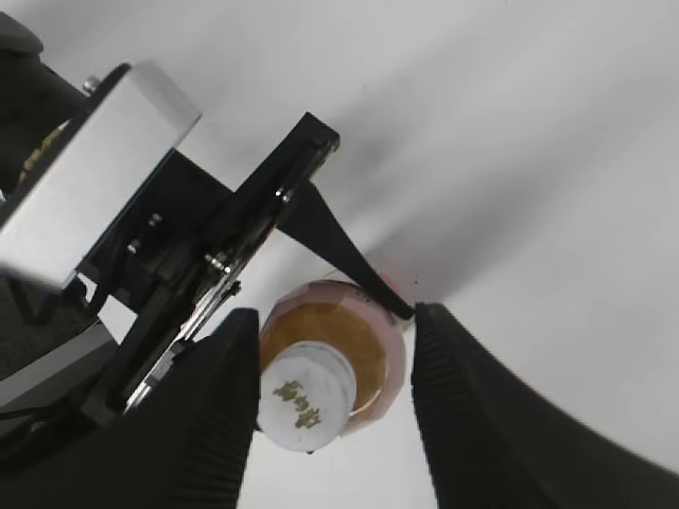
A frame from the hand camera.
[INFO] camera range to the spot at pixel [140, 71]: 5.8 inches
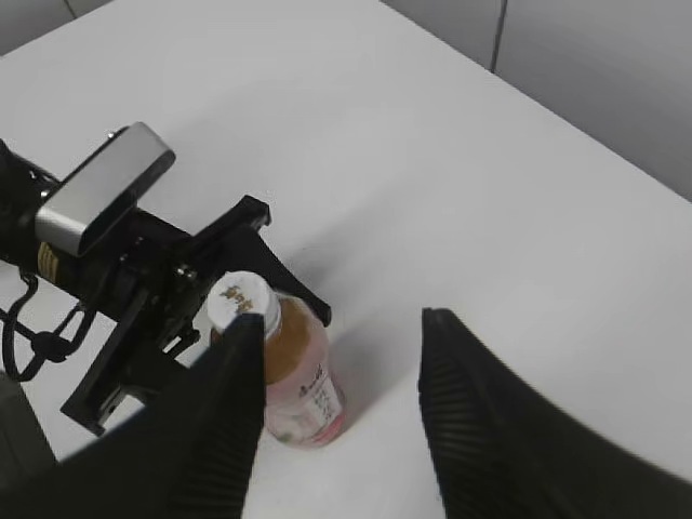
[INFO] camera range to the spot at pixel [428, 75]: 24.2 inches
